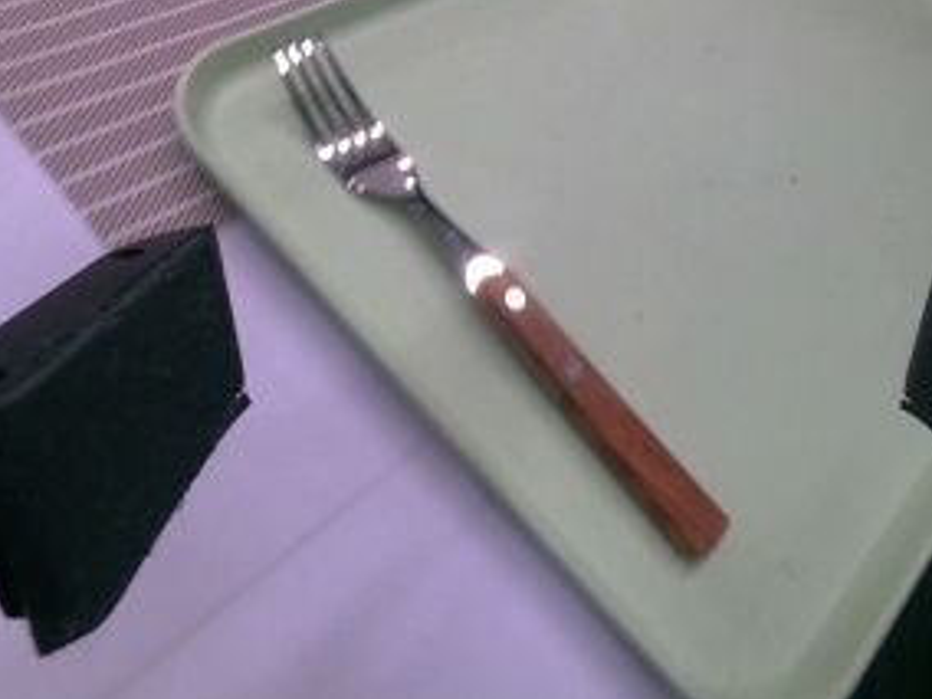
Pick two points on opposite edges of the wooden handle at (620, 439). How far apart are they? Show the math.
Actual size ≈ 10.8 cm
Opposite edges: (469, 267), (714, 546)
Size in pixels = √((714 - 469)² + (546 - 267)²) = 371 px
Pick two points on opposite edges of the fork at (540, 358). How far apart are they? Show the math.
Actual size ≈ 21.5 cm
Opposite edges: (278, 49), (705, 552)
Size in pixels = √((705 - 278)² + (552 - 49)²) = 660 px
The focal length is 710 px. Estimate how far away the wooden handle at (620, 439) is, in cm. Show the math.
Distance from the camera = focal length × actual size / size in pixels = 710 × 10.8 / 371 = 20.7 cm
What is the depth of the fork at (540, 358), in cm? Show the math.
Distance from the camera = focal length × actual size / size in pixels = 710 × 21.5 / 660 = 23.1 cm
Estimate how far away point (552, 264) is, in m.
0.233
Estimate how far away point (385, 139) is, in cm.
24.1
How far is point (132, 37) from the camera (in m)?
0.241
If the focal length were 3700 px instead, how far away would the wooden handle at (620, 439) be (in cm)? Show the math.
Distance from the camera = focal length × actual size / size in pixels = 3700 × 10.8 / 371 = 107.7 cm
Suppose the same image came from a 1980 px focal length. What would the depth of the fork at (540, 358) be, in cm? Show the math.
Distance from the camera = focal length × actual size / size in pixels = 1980 × 21.5 / 660 = 64.5 cm
